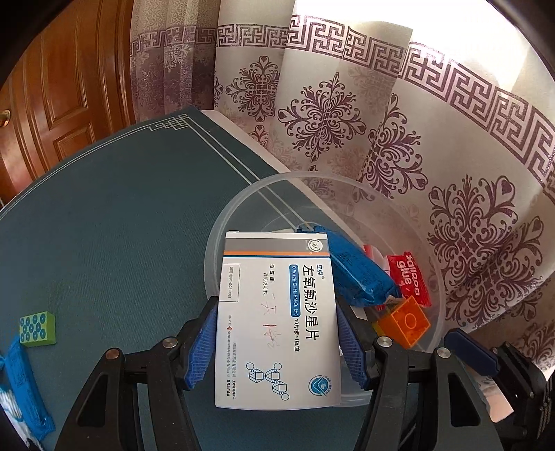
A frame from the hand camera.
From the viewpoint of this photo, the surface at (319, 222) is 9.1in away.
Looking through the camera, the surface at (272, 158) is about 11.7in away.
The z-distance from the camera to the surface at (153, 132) is 12.0in.
